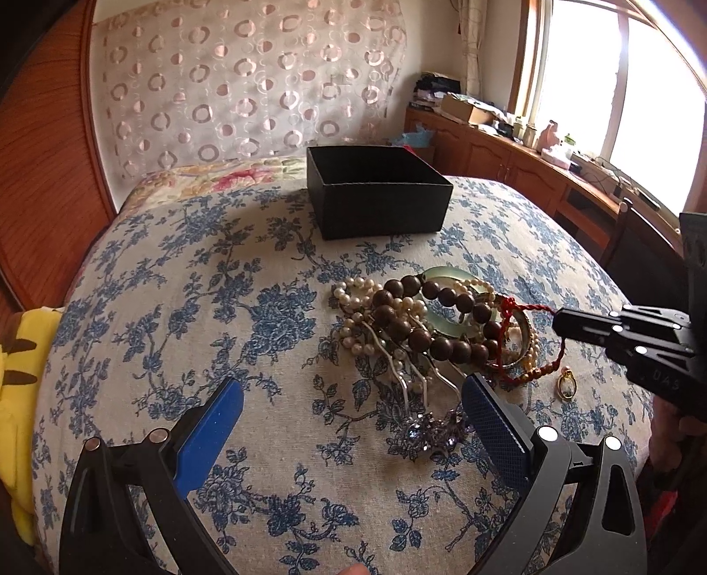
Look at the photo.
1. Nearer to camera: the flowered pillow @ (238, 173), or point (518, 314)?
point (518, 314)
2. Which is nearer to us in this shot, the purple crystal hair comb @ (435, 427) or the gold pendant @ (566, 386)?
purple crystal hair comb
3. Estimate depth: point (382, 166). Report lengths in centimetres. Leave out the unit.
32.2
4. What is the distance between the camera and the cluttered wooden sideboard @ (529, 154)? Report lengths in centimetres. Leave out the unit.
104.5
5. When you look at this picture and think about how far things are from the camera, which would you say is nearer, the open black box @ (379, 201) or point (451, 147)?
open black box @ (379, 201)
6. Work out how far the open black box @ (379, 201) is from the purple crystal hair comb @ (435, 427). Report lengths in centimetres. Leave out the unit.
18.6
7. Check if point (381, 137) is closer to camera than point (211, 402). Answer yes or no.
no
